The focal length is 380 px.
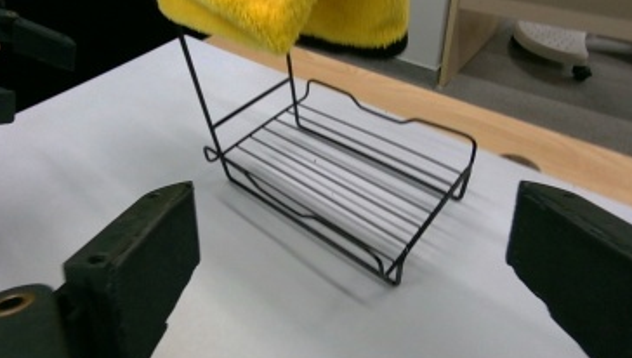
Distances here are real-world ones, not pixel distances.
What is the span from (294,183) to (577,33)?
69.37 inches

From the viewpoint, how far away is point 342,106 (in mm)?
457

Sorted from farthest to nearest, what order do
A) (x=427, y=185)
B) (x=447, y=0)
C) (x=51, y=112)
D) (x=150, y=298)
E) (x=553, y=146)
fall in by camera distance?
1. (x=447, y=0)
2. (x=51, y=112)
3. (x=553, y=146)
4. (x=427, y=185)
5. (x=150, y=298)

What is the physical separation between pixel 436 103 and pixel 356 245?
0.838 feet

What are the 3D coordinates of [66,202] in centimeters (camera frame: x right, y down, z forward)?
(-25.0, 2.4, 37.9)

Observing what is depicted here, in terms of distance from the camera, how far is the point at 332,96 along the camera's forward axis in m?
0.48

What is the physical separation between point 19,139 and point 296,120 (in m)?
0.34

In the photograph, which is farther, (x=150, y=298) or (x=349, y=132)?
(x=349, y=132)

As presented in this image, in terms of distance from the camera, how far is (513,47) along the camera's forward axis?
69.01 inches

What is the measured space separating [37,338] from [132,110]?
0.50 metres

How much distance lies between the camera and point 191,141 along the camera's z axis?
0.43 m

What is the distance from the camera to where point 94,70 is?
151.4 cm

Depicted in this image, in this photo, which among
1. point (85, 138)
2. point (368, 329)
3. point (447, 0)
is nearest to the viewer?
point (368, 329)

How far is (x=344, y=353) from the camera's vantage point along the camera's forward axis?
25.4cm

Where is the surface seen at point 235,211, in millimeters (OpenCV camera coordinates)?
(-75, 30, 353)

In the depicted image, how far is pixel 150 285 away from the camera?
72 millimetres

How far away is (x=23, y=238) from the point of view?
13.75 inches

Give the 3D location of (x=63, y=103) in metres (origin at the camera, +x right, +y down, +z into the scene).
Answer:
(-0.348, -0.104, 0.517)

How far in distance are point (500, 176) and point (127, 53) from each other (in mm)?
1619

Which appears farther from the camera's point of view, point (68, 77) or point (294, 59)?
point (68, 77)

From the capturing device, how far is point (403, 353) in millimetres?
251

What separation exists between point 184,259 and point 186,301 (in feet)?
0.75

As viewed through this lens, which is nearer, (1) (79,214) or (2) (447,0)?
(1) (79,214)
